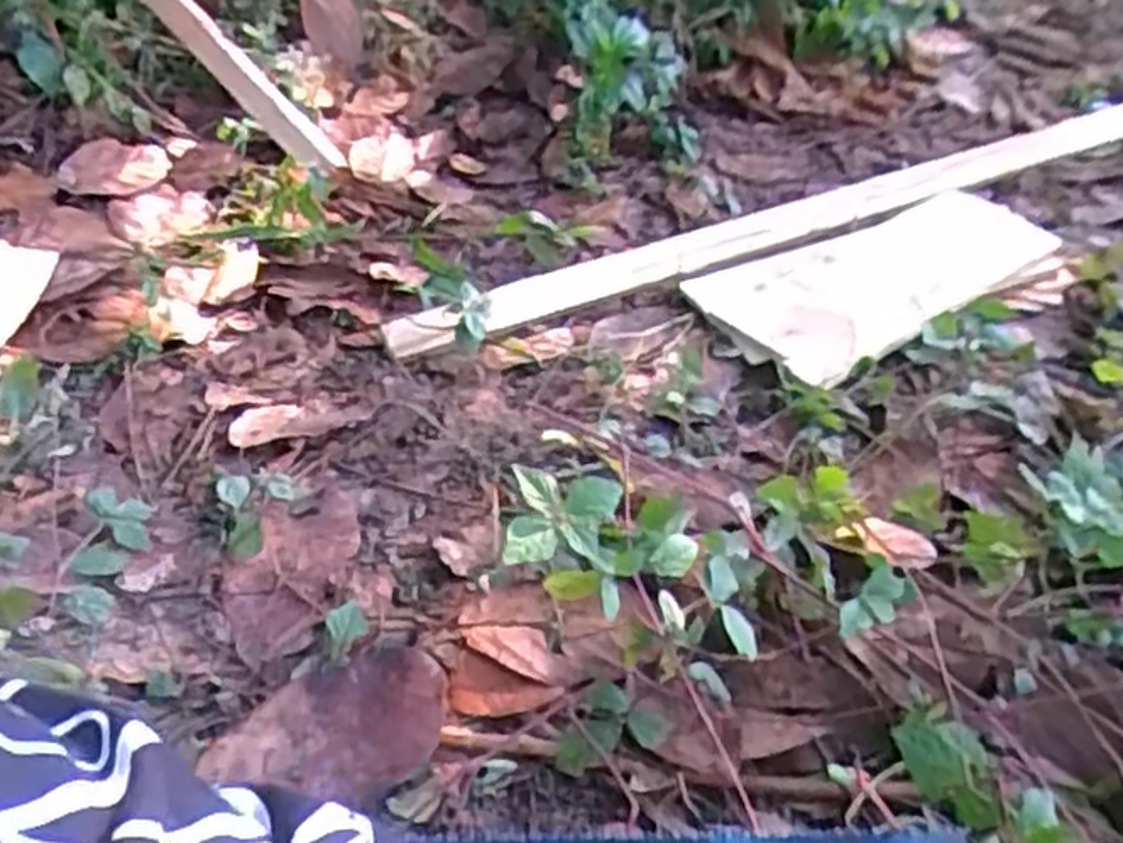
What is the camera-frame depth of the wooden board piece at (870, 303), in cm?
92.7
